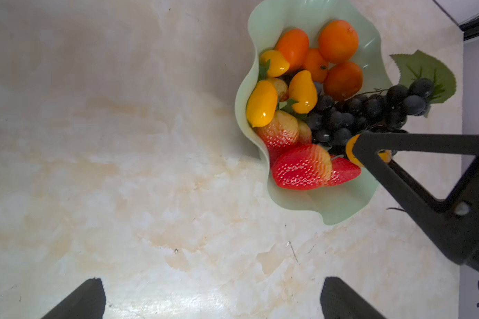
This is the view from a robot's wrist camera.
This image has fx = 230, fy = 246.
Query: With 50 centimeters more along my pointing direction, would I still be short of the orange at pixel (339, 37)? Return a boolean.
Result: False
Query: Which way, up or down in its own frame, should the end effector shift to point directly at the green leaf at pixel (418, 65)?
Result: It's up.
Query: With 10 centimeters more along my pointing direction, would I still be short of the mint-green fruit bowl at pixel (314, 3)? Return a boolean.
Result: True
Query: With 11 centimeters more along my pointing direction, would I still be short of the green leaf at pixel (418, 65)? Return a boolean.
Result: True
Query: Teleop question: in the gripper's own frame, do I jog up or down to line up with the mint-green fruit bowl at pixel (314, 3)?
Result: It's up in the gripper's frame.
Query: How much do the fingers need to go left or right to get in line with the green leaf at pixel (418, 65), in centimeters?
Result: Close to 22.5 centimeters right.
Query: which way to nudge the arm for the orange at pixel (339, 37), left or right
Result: Should be right.
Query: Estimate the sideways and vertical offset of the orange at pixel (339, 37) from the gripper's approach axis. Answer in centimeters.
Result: The gripper should go 14.0 centimeters right and 8.6 centimeters up.
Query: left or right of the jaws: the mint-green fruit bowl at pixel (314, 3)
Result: Right, as far as I can tell.
